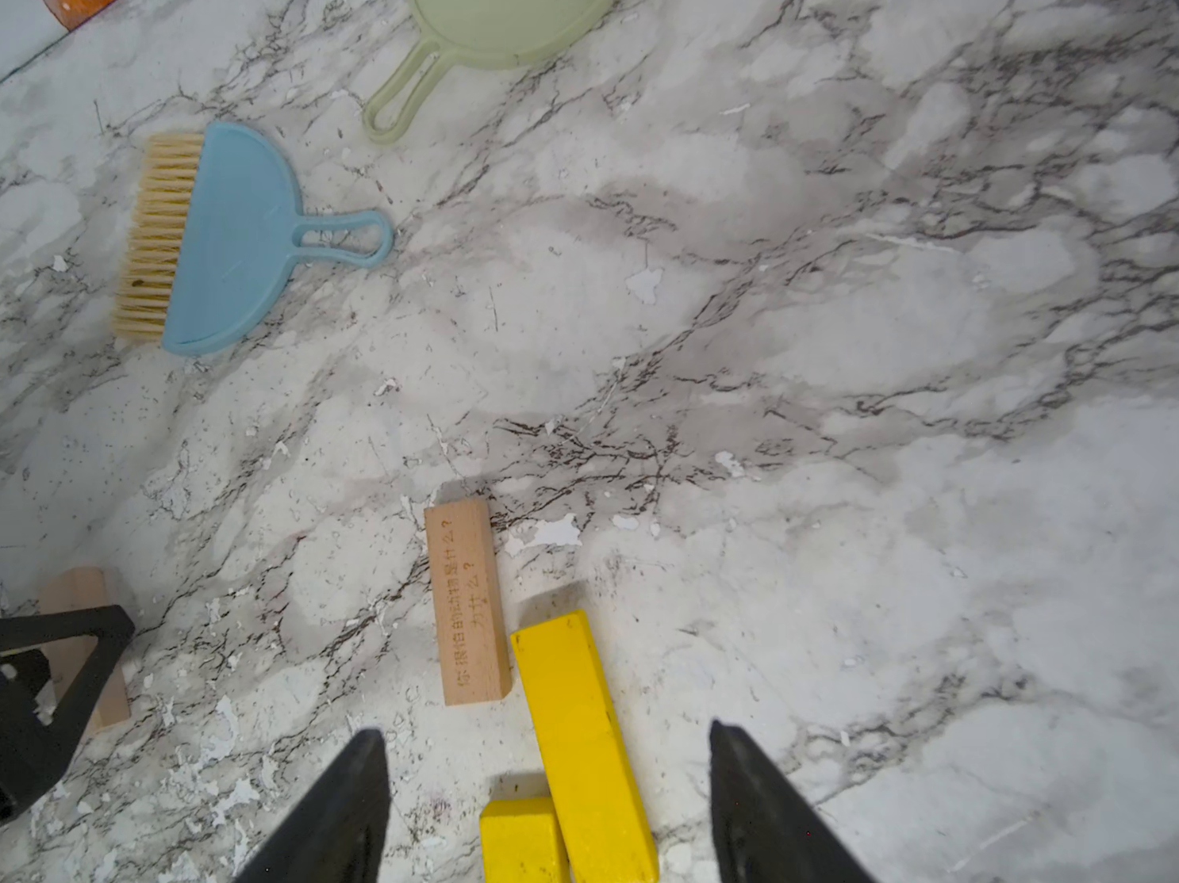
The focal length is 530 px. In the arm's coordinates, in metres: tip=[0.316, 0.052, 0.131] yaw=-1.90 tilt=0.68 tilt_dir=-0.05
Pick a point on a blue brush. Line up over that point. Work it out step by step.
Blue brush: pixel (220, 233)
Where the gripper would land: (602, 657)
Error right in the picture: about -0.197 m
Error up in the picture: about 0.191 m
Picture right, in the arm's axes = (cos(yaw), sin(yaw)) = (cos(-1.90), sin(-1.90)) = (-0.323, -0.946)
Picture up, in the arm's axes = (-sin(yaw), cos(yaw)) = (0.946, -0.323)
Move = error right * picture right + error up * picture up = -0.197 * (-0.323, -0.946) + 0.191 * (0.946, -0.323) = (0.244, 0.125) m
New position = tip + move = (0.316, 0.052) + (0.244, 0.125) = (0.560, 0.177) m
Distance to move = sqrt(0.244^2 + 0.125^2) = 0.274 m
Lined up to begin with (within 0.02 m)? 0.274 >= 0.02, so no
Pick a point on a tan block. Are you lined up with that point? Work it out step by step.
Tan block: pixel (469, 599)
Where the gripper would land: (602, 657)
Error right in the picture: about -0.053 m
Error up in the picture: about 0.020 m
Picture right, in the arm's axes = (cos(yaw), sin(yaw)) = (cos(-1.90), sin(-1.90)) = (-0.323, -0.946)
Picture up, in the arm's axes = (-sin(yaw), cos(yaw)) = (0.946, -0.323)
Move = error right * picture right + error up * picture up = -0.053 * (-0.323, -0.946) + 0.020 * (0.946, -0.323) = (0.036, 0.044) m
New position = tip + move = (0.316, 0.052) + (0.036, 0.044) = (0.352, 0.096) m
Distance to move = sqrt(0.036^2 + 0.044^2) = 0.057 m
Lined up (within 0.02 m)? 0.057 >= 0.02, so no
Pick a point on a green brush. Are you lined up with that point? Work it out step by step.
Green brush: pixel (493, 27)
Where the gripper would land: (602, 657)
Error right in the picture: about -0.049 m
Error up in the picture: about 0.275 m
Picture right, in the arm's axes = (cos(yaw), sin(yaw)) = (cos(-1.90), sin(-1.90)) = (-0.323, -0.946)
Picture up, in the arm's axes = (-sin(yaw), cos(yaw)) = (0.946, -0.323)
Move = error right * picture right + error up * picture up = -0.049 * (-0.323, -0.946) + 0.275 * (0.946, -0.323) = (0.276, -0.042) m
New position = tip + move = (0.316, 0.052) + (0.276, -0.042) = (0.592, 0.010) m
Distance to move = sqrt(0.276^2 + (-0.042)^2) = 0.279 m
Lined up (within 0.02 m)? 0.279 >= 0.02, so no
